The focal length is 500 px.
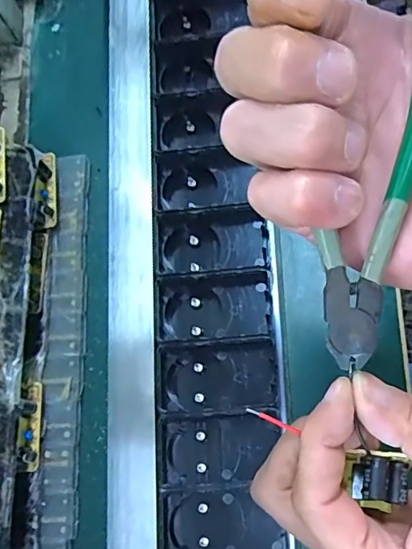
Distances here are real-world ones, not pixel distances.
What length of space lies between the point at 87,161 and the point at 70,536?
0.292 m

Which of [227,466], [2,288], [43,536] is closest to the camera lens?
[227,466]

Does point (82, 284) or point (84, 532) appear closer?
point (84, 532)

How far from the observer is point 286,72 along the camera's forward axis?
0.550ft

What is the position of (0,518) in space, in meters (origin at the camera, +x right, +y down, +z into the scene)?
(-0.131, 0.158, 0.315)

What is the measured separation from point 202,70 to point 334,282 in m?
0.260

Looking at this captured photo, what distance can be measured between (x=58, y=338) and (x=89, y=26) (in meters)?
0.285

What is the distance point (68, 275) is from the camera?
41.3cm

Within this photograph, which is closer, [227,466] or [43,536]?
[227,466]

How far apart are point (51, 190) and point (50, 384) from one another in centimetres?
15.4

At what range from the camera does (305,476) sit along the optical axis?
0.172 m

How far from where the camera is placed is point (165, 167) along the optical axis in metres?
0.361

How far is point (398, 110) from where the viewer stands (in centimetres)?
19.2

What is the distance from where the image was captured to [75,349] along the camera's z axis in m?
0.390

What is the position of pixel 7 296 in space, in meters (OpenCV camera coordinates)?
(-0.135, 0.021, 0.377)

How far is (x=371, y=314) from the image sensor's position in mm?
179

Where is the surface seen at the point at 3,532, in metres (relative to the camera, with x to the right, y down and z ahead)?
(-0.128, 0.166, 0.311)

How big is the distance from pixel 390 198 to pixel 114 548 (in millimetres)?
242

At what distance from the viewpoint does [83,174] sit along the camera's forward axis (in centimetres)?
44.6

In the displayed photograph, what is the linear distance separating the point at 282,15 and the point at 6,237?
281mm

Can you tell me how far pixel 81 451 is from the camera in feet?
1.187

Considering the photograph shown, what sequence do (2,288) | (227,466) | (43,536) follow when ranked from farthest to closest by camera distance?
(2,288) > (43,536) > (227,466)

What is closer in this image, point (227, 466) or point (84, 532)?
point (227, 466)
